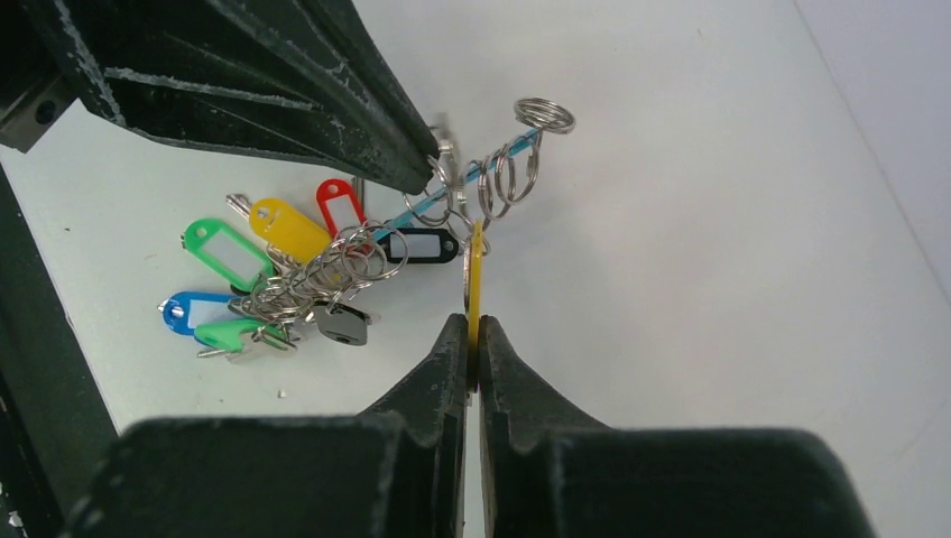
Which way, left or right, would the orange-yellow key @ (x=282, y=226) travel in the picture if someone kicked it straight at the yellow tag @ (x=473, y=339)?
right
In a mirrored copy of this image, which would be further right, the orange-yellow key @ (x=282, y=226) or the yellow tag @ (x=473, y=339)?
the orange-yellow key
